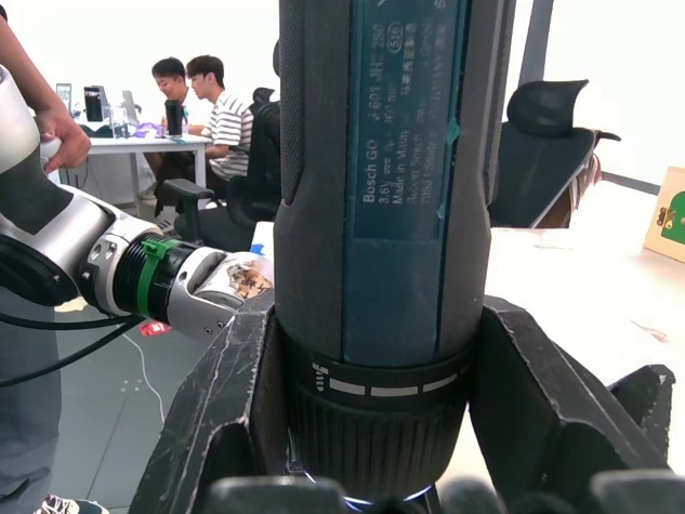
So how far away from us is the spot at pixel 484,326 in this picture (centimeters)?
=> 7.8 centimeters
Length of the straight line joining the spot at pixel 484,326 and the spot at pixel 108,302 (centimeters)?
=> 25.2 centimeters
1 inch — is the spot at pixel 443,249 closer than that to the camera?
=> No
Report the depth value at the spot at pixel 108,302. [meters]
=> 0.263 meters
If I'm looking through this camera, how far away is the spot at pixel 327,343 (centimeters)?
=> 7.0 centimeters
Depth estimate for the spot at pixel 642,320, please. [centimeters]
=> 43.1 centimeters
